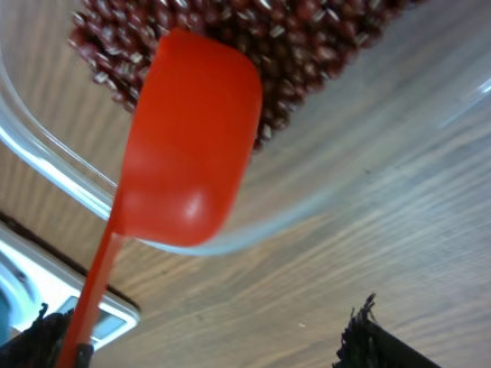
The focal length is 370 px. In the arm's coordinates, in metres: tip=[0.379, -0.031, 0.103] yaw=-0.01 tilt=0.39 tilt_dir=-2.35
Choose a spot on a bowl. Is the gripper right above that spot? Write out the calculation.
Bowl: pixel (460, 44)
Spot straight below the gripper: (279, 129)
Gap right in the image ≈ 0.062 m
Gap up in the image ≈ 0.046 m
Image right, in the arm's axes = (cos(yaw), sin(yaw)) = (cos(-0.01), sin(-0.01)) = (1.000, -0.010)
Image up, in the arm's axes = (-sin(yaw), cos(yaw)) = (0.010, 1.000)
Move = gap right × image right + gap up × image up = 0.062 × (1.000, -0.010) + 0.046 × (0.010, 1.000) = (0.062, 0.045) m
Goal = tip + move = (0.379, -0.031) + (0.062, 0.045) = (0.441, 0.014) m
Length of the move = √(0.062² + 0.045²) = 0.077 m
Lined up (within 0.02 m)? 0.077 ≥ 0.02, so no
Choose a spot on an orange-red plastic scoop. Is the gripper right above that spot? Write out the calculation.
Orange-red plastic scoop: pixel (196, 118)
Spot straight below the gripper: (279, 129)
Gap right in the image ≈ -0.016 m
Gap up in the image ≈ 0.040 m
Image right, in the arm's axes = (cos(yaw), sin(yaw)) = (cos(-0.01), sin(-0.01)) = (1.000, -0.010)
Image up, in the arm's axes = (-sin(yaw), cos(yaw)) = (0.010, 1.000)
Move = gap right × image right + gap up × image up = -0.016 × (1.000, -0.010) + 0.040 × (0.010, 1.000) = (-0.016, 0.040) m
Goal = tip + move = (0.379, -0.031) + (-0.016, 0.040) = (0.363, 0.009) m
Length of the move = √((-0.016)² + 0.040²) = 0.043 m
Lined up (within 0.02 m)? 0.043 ≥ 0.02, so no
